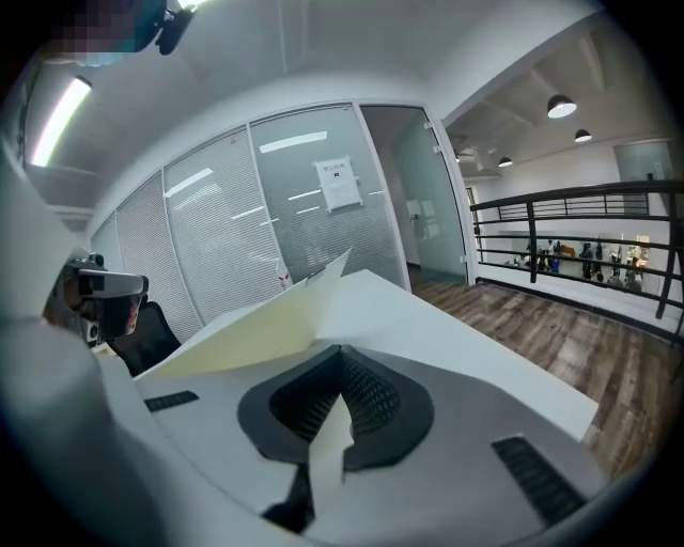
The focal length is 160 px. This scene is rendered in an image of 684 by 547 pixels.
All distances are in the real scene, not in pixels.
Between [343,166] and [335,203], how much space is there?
364mm

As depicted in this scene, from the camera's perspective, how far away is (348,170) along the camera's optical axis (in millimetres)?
1331

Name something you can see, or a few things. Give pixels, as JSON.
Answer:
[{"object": "cover", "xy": [257, 326]}]

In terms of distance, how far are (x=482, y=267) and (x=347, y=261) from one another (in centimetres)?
189.5

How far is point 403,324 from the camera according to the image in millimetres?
349

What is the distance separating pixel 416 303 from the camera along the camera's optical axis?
414 millimetres

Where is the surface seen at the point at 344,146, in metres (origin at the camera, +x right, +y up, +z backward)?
(0.022, 1.145, -1.297)

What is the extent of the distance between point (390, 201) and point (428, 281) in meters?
1.48

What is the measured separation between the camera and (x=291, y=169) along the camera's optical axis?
127.0cm

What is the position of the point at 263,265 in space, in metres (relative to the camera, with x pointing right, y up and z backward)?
(-0.690, 0.040, -1.341)

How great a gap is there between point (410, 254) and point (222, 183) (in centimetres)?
273.9

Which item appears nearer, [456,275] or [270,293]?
[270,293]

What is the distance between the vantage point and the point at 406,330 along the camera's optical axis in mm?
323

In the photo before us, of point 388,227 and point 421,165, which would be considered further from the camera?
point 421,165

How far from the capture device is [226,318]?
74.5 cm

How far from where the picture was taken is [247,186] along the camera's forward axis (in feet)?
4.02

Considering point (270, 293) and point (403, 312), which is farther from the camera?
point (270, 293)

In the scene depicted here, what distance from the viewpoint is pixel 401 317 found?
375 mm
